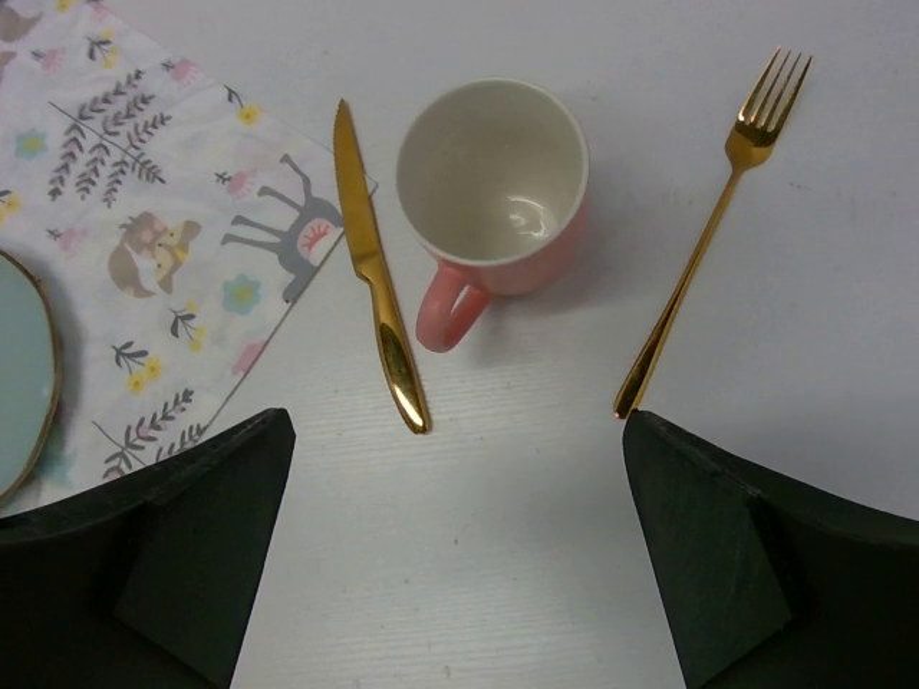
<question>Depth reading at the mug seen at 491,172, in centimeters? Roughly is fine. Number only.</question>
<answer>28</answer>
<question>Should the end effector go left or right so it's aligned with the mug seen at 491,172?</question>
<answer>right</answer>
